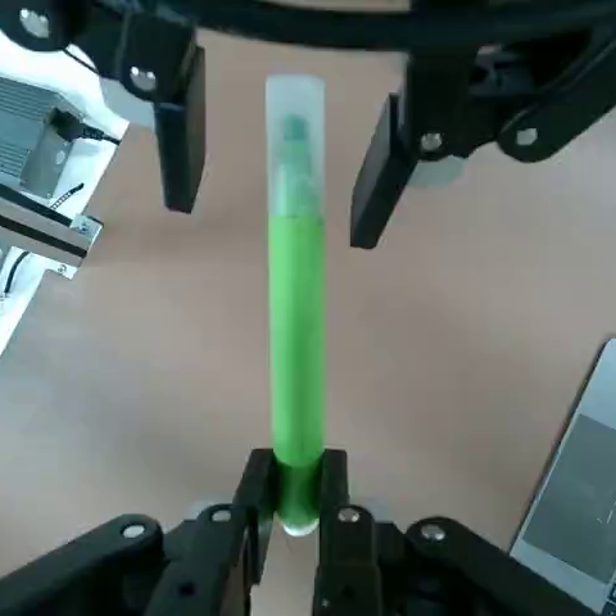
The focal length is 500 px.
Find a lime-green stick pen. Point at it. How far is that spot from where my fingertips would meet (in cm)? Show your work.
Where the fingertips would meet: at (300, 476), depth ≈ 15.6 cm
Lime-green stick pen: at (294, 99), depth ≈ 12.2 cm
Forward = object depth - fingertip depth = 12.2 - 15.6 = -3.4 cm
Right of the fingertips ≈ 0.0 cm
Down from the fingertips ≈ -10.4 cm
Distance = sqrt(forward^2 + right^2 + down^2) = sqrt((-3.4)^2 + 0.0^2 + (-10.4)^2) = 10.9 cm
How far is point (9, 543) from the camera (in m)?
0.571
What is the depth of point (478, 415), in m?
0.505
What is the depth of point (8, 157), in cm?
57.7
